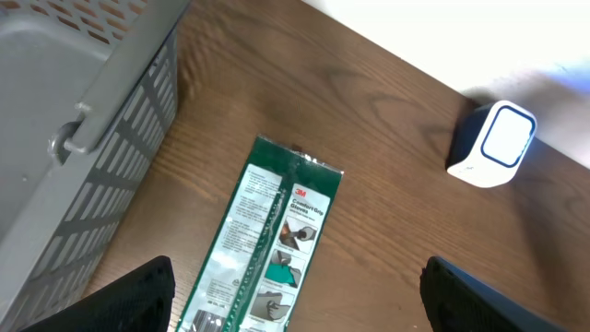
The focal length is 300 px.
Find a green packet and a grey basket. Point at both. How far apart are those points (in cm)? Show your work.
Green packet: pixel (254, 268), depth ≈ 39.6 cm
Grey basket: pixel (88, 49), depth ≈ 37.1 cm
Difference in the image plane ≈ 34.8 cm
Depth difference = 39.6 - 37.1 = 2.5 cm
Total distance = sqrt(difference in the image plane^2 + depth difference^2) = sqrt(34.8^2 + 2.5^2) = 34.9 cm
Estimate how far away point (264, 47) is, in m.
0.47
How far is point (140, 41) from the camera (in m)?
0.15
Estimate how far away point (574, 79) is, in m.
0.43
